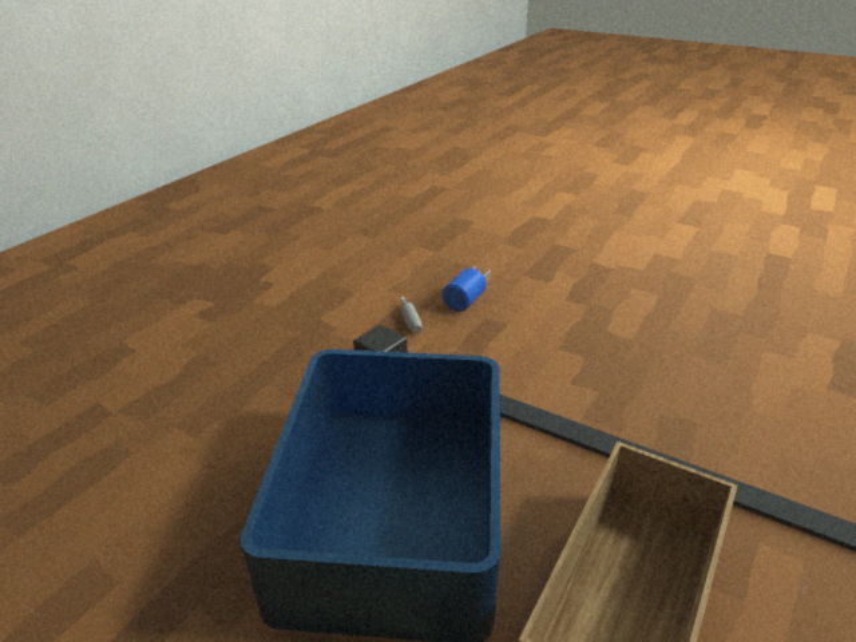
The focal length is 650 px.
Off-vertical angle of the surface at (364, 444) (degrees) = 90
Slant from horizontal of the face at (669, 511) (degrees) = 90
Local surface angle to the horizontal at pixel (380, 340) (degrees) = 0
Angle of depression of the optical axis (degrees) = 34
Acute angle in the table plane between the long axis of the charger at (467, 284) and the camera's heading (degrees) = 30
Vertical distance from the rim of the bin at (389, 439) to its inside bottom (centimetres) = 4.5
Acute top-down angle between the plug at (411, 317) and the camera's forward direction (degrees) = 16
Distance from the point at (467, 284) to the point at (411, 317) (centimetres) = 4.9
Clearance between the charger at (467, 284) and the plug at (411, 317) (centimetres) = 2.3
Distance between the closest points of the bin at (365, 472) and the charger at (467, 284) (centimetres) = 11.3
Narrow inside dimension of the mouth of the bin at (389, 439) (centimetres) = 9.4
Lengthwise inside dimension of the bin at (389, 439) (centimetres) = 12.5
